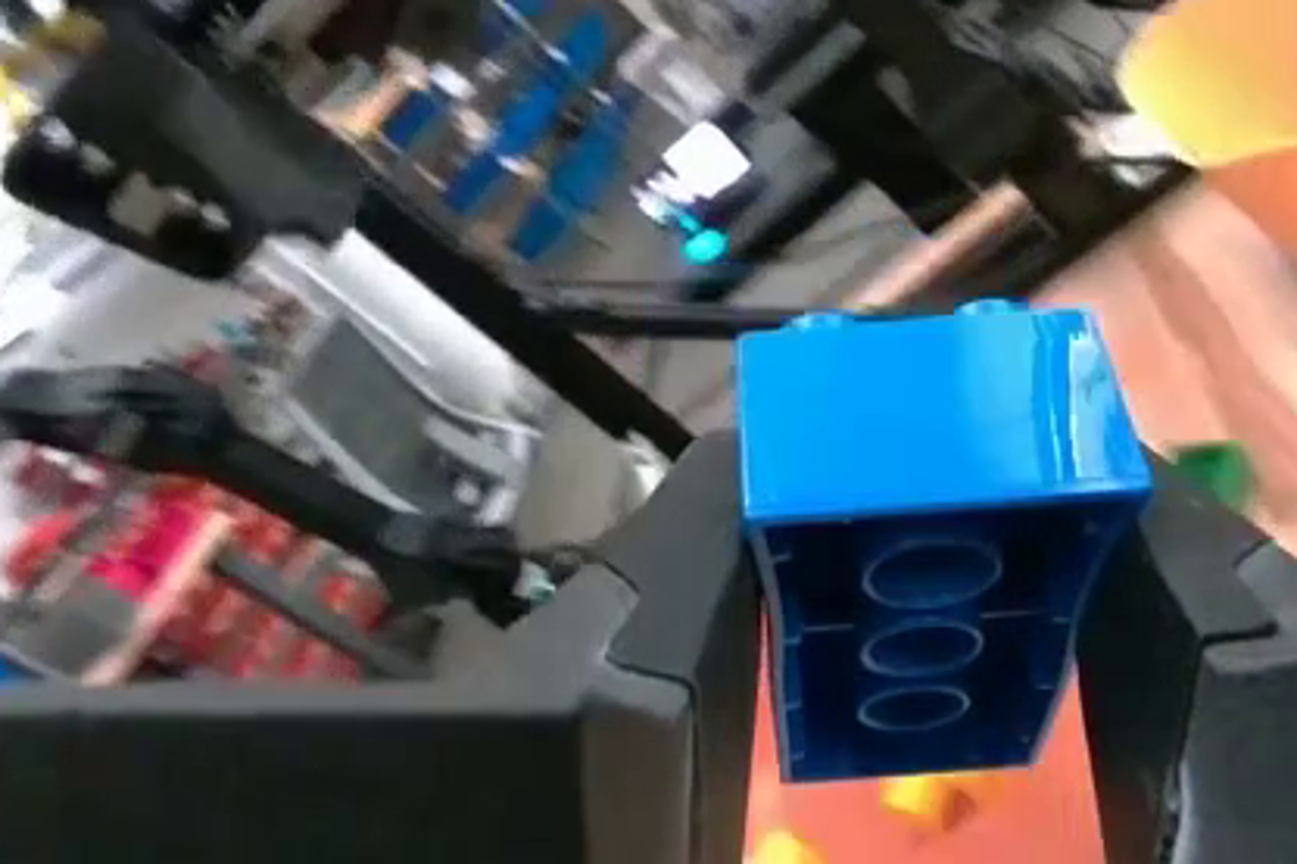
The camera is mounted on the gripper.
The width of the blue block at <946, 463> is 29 mm.
Relative to the camera, the blue block at <946, 463> sits at a depth of 77 mm.
